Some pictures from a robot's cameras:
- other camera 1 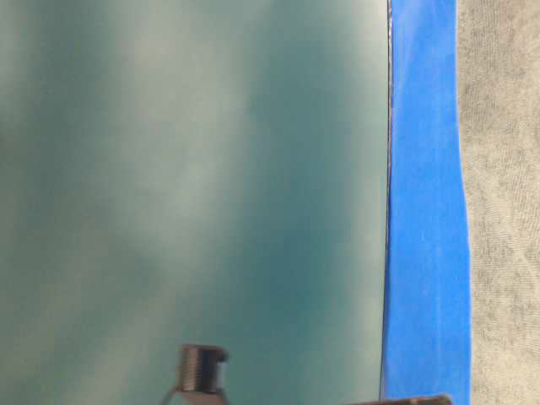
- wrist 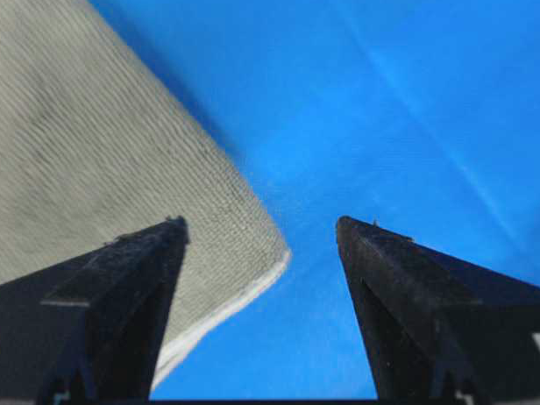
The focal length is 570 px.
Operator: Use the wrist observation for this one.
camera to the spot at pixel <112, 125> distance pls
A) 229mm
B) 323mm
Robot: A) 229mm
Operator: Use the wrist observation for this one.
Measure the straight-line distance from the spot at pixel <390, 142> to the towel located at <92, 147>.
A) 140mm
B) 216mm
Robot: A) 140mm
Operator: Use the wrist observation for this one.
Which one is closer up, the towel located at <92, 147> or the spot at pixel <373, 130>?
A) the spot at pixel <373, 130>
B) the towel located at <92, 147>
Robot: B) the towel located at <92, 147>
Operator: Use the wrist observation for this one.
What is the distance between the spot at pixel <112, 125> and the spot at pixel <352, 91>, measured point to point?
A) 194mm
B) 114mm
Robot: B) 114mm
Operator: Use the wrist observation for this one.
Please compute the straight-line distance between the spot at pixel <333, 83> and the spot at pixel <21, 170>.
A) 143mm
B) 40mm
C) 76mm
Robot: A) 143mm
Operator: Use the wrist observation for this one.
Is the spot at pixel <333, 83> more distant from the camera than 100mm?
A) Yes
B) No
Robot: A) Yes
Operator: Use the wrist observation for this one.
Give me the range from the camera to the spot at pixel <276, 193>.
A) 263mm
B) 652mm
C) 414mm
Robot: A) 263mm
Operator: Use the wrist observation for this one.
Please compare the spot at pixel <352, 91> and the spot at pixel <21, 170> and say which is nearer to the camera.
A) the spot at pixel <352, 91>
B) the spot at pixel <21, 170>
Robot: B) the spot at pixel <21, 170>
